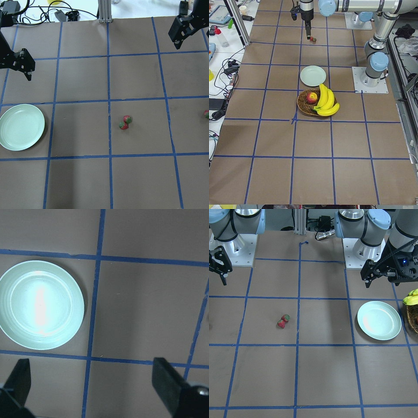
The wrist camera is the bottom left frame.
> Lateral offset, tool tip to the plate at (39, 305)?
Approximately 101 mm left.
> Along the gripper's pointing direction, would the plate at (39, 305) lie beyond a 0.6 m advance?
No.
